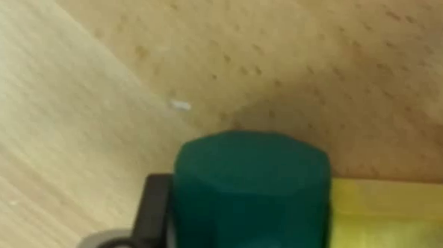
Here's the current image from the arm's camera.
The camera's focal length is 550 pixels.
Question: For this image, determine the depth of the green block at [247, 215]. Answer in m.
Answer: approximately 0.126 m

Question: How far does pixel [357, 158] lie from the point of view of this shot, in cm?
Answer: approximately 16.0 cm

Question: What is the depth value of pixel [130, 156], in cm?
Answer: approximately 17.1 cm

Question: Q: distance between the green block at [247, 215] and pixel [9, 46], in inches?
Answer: approximately 3.6 in

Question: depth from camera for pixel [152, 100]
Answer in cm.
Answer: approximately 16.4 cm

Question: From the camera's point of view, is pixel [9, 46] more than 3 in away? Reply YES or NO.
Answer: YES

